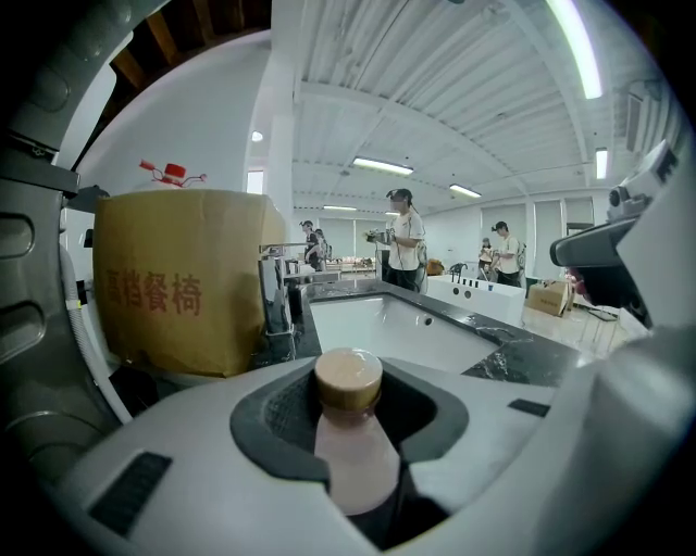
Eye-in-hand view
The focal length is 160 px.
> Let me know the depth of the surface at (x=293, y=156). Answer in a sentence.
In this image, the depth of the surface at (x=293, y=156) is roughly 2794 millimeters.
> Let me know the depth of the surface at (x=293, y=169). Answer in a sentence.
In this image, the depth of the surface at (x=293, y=169) is roughly 3187 millimeters.
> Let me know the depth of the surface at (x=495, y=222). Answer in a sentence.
In this image, the depth of the surface at (x=495, y=222) is roughly 4041 millimeters.
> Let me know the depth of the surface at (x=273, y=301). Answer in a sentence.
In this image, the depth of the surface at (x=273, y=301) is roughly 285 millimeters.
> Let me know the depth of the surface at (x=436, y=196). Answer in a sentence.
In this image, the depth of the surface at (x=436, y=196) is roughly 4519 millimeters.
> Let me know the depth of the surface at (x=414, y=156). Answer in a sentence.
In this image, the depth of the surface at (x=414, y=156) is roughly 2739 millimeters.
